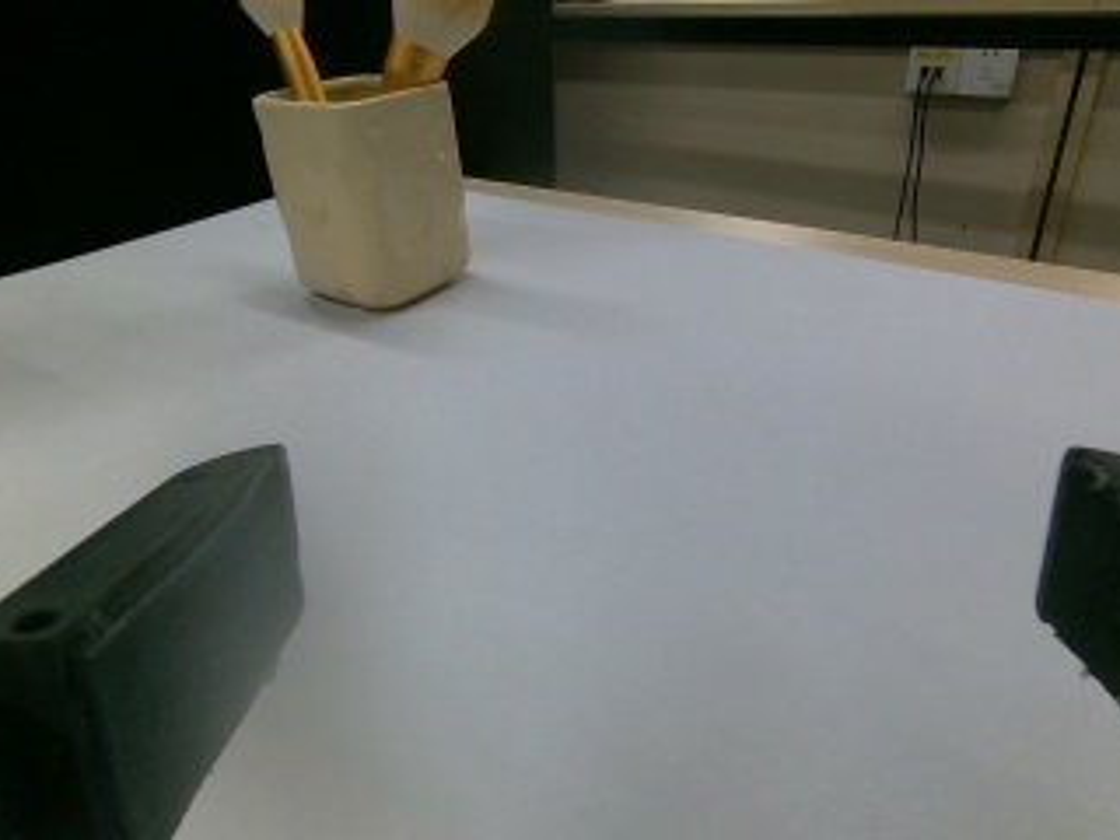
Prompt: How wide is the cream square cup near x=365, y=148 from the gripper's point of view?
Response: 0.096 m.

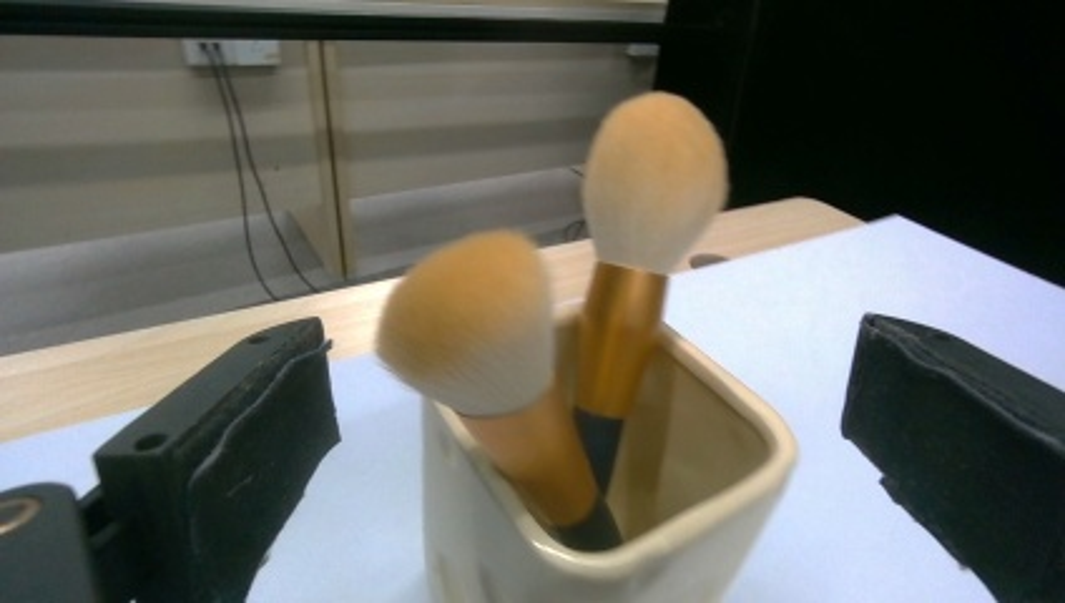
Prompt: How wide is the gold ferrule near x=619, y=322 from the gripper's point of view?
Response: 0.022 m.

